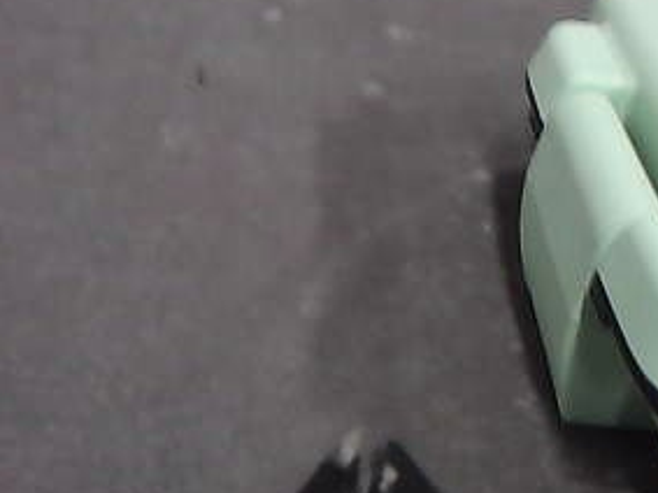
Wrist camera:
Could you estimate how far the spot at pixel (289, 54) is from the camera? [cm]
48.6 cm.

Give me the depth of the spot at pixel (598, 77). [cm]
32.8 cm.

The spot at pixel (598, 284): less than 45 cm from camera? (Y/N)
Y.

